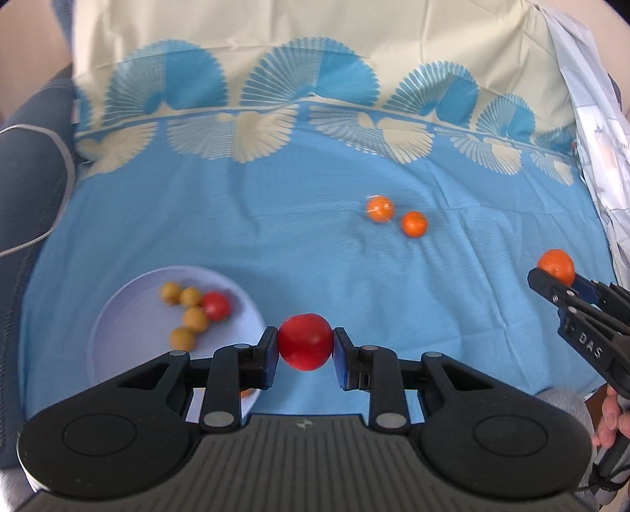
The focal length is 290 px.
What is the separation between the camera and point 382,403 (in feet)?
0.221

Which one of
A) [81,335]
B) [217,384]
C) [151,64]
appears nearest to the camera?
[217,384]

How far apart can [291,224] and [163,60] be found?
40.1 centimetres

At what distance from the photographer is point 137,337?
0.272 metres

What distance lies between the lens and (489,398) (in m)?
0.061

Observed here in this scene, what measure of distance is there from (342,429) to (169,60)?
59.1 cm

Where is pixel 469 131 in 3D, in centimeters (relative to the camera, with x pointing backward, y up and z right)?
(-58.6, 32.4, 39.9)

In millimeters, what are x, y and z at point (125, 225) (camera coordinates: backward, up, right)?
(-355, 55, -256)

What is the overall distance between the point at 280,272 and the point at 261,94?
367 millimetres

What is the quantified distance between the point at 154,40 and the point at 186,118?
0.586 feet

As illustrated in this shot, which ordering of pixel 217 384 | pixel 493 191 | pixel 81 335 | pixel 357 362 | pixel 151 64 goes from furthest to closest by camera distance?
pixel 493 191
pixel 151 64
pixel 81 335
pixel 357 362
pixel 217 384

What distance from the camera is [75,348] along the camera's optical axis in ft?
0.830

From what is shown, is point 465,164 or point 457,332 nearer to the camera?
point 457,332

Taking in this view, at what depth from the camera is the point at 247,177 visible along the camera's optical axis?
42.4 cm

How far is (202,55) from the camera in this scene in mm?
410

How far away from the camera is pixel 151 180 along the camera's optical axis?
405mm

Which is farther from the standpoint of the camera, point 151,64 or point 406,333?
point 151,64

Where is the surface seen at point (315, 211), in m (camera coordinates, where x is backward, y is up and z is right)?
(-0.402, 0.072, 0.012)

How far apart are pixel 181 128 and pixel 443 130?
55.3cm

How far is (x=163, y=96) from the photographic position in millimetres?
447

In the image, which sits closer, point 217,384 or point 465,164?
point 217,384

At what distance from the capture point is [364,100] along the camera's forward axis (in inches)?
19.32

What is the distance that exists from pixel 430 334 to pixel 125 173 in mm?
519
